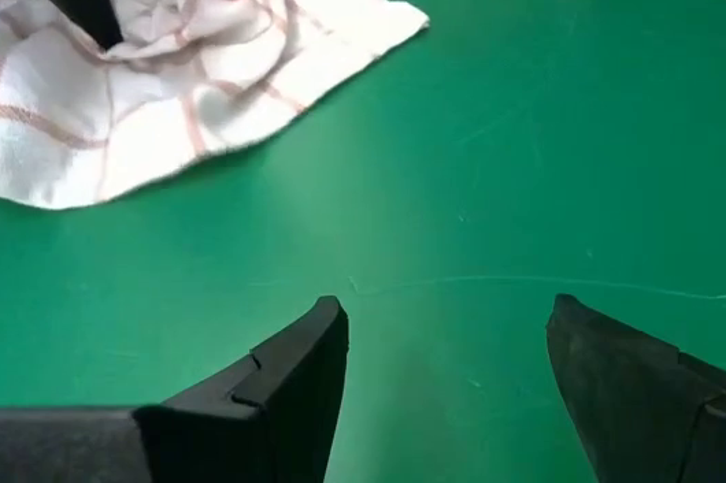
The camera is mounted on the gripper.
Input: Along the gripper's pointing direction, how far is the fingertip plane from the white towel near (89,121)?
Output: 0.148 m
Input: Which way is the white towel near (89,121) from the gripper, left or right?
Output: left
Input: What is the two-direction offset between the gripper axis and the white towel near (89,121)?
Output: left 0.181 m and up 0.036 m
